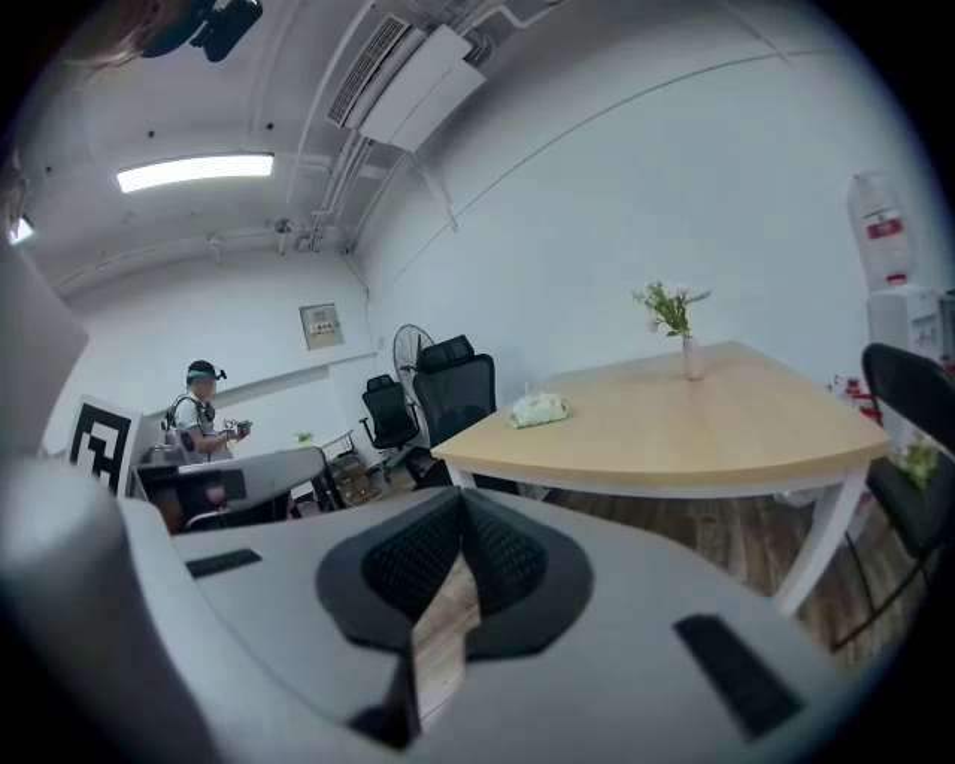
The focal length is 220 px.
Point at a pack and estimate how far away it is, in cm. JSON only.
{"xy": [539, 412], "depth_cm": 60.9}
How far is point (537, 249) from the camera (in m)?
1.218
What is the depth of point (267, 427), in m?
1.925
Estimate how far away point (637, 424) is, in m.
0.421
